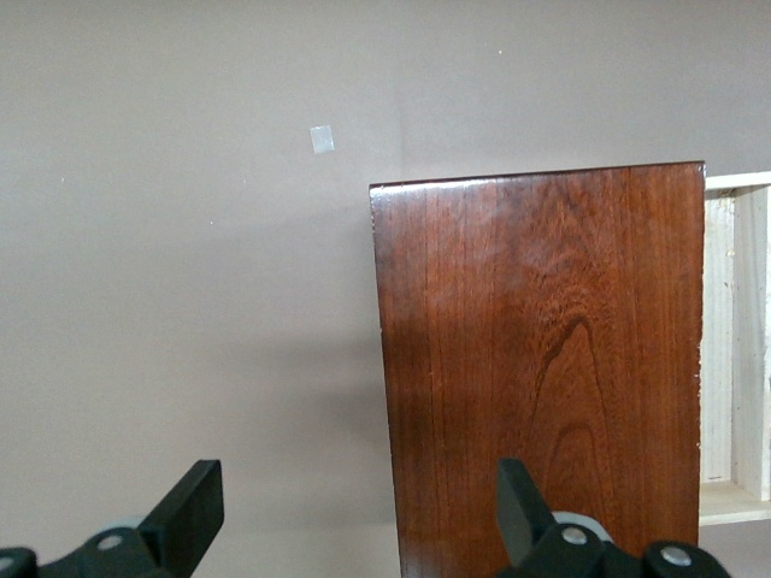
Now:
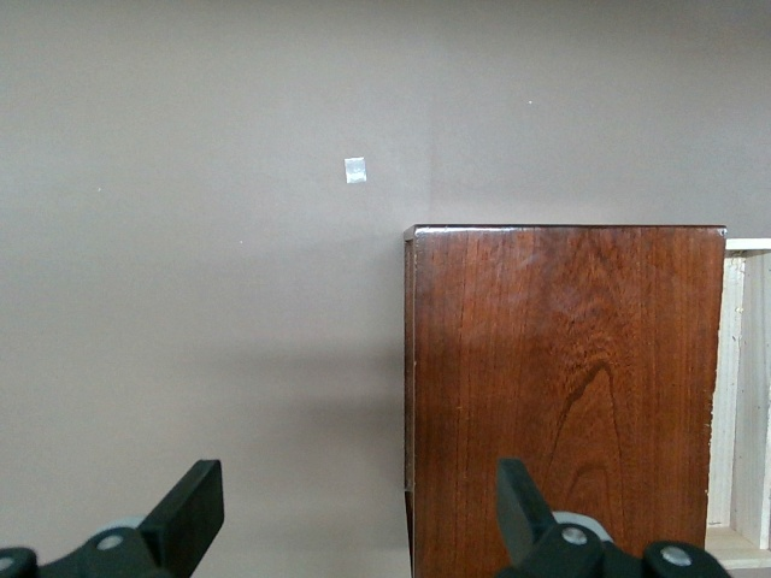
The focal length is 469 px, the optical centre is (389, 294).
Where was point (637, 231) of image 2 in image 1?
[608, 174]
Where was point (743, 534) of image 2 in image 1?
[745, 486]
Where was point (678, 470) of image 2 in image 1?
[667, 424]
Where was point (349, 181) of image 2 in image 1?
[317, 151]
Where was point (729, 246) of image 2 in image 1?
[713, 184]
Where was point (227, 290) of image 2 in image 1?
[202, 274]
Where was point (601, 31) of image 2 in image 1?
out of view
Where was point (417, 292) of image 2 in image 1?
[377, 255]
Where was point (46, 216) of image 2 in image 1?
[12, 211]
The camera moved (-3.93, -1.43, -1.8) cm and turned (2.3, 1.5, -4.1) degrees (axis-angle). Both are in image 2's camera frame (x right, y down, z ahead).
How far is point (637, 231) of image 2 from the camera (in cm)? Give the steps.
In image 1: (608, 174)
Lens distortion: small
Corrected for the turn = (608, 174) rotated by (-2.3, -1.5, 4.1) degrees = (599, 210)
Shift in x = 599 - 637 = -38 px
Pixels from centre = 599 - 389 = 210 px
Depth = (focal length * move right - pixels from centre * move ahead) / shift = (469 * (-3.93) - 210 * (-1.8)) / (-38) = (-1843.17 - (-378)) / (-38) = -1465.17 / (-38) = 38.6 cm
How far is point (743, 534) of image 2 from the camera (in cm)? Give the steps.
In image 1: (745, 486)
Lens distortion: small
Corrected for the turn = (745, 486) rotated by (-2.3, -1.5, 4.1) degrees = (717, 529)
Shift in x = 717 - 743 = -26 px
Pixels from centre = 717 - 389 = 328 px
Depth = (focal length * move right - pixels from centre * move ahead) / shift = (469 * (-3.93) - 328 * (-1.8)) / (-26) = (-1843.17 - (-590.4)) / (-26) = -1252.77 / (-26) = 48.2 cm
